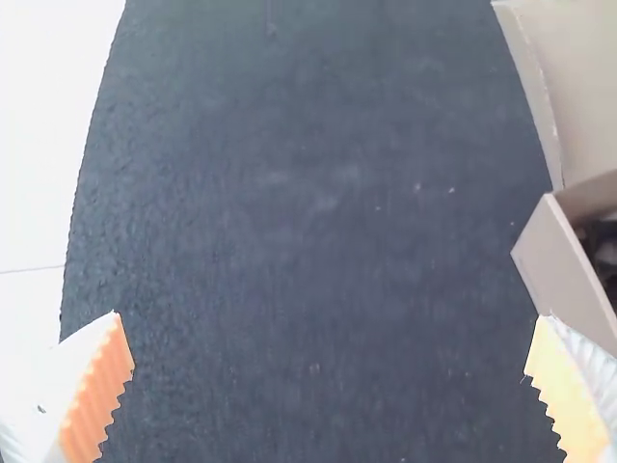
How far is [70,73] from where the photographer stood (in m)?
0.489

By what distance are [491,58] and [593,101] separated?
0.194 metres

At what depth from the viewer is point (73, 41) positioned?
516mm

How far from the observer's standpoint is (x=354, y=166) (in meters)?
0.416

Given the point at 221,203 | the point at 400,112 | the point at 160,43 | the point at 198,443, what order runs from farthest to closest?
the point at 160,43 > the point at 400,112 > the point at 221,203 > the point at 198,443

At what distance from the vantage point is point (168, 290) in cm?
37.2

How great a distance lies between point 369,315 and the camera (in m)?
0.361

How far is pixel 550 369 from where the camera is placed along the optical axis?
11.5 cm

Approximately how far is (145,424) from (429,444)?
19.3 cm

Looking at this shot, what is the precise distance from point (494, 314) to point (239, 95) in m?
0.285

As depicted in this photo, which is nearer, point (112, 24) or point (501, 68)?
point (501, 68)

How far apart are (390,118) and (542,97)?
178 millimetres

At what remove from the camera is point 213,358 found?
0.350 metres

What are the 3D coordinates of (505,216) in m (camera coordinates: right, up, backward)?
(0.134, 0.019, -0.393)

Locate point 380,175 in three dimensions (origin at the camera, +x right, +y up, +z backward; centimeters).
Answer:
(3.7, 5.1, -41.1)

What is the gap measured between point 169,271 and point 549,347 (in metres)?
0.314

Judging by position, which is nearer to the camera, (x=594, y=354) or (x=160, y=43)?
(x=594, y=354)

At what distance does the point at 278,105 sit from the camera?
446 mm

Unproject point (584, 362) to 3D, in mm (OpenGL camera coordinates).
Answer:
(56, -27, -104)

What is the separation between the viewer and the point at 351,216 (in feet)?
1.298

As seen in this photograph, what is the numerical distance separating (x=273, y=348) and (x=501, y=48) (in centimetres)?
36.0

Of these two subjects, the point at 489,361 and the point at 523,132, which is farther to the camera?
the point at 523,132

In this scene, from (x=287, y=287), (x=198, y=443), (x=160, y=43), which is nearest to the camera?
(x=198, y=443)
